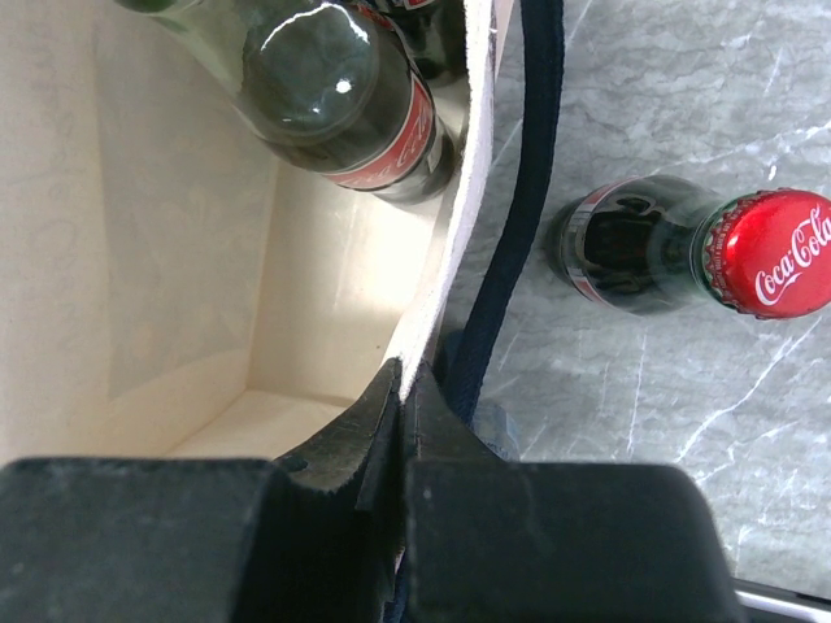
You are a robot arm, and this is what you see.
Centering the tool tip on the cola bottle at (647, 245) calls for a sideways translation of 3 inches right.
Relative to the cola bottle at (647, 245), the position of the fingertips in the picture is lower.
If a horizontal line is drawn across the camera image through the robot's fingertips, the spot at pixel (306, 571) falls below it.
